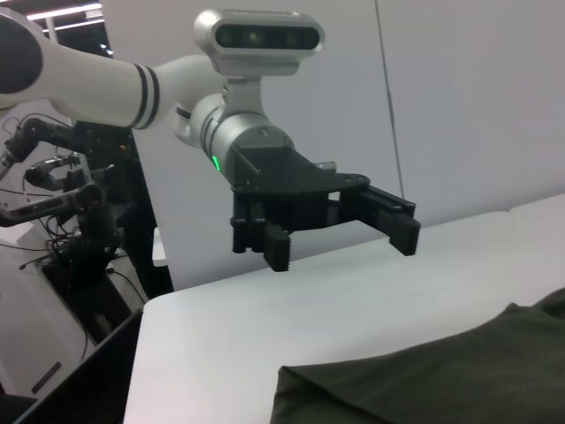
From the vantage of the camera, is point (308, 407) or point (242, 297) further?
point (242, 297)

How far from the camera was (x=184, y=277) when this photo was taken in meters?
0.878

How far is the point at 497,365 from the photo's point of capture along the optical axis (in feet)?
1.541

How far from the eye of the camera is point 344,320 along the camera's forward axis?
63.2 centimetres

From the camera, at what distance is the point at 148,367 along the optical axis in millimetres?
616

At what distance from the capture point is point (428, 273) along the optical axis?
71.0cm

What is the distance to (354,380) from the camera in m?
0.490

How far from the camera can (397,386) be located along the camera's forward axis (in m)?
0.470

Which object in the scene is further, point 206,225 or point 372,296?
point 206,225

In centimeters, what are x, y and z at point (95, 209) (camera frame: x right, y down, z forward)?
(-61.8, -1.2, 173.5)

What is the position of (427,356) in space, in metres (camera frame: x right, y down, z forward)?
(0.131, 0.134, 0.504)

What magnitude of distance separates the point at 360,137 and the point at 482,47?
24.1cm

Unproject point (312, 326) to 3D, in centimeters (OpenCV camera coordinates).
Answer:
(2.9, 13.4, 63.5)

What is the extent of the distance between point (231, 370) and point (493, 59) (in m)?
0.646

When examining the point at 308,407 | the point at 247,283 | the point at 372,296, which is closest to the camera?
the point at 308,407

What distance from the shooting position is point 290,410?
47.4cm

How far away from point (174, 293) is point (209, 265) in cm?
7.6

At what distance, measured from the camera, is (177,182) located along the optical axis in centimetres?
84.0

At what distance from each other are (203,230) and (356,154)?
27.7 cm

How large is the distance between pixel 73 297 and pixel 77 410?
1.509 meters

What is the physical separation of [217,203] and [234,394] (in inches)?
15.08

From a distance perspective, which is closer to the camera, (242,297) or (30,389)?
(242,297)

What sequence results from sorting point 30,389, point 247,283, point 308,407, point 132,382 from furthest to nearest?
point 30,389 > point 247,283 > point 132,382 > point 308,407
